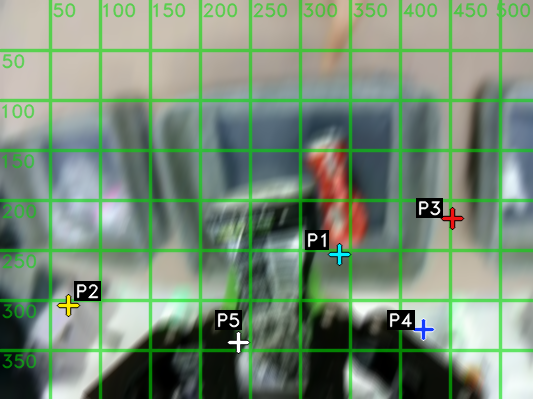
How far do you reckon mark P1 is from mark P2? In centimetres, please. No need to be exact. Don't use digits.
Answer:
two hundred forty-eight centimetres
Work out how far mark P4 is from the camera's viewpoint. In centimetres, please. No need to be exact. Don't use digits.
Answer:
sixty-one centimetres
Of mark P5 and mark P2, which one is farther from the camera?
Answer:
mark P2
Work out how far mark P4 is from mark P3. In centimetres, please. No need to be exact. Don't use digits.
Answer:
forty centimetres
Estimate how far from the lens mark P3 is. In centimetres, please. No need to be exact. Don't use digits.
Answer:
thirty-five centimetres
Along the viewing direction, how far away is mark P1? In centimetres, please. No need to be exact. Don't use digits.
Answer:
thirty-nine centimetres
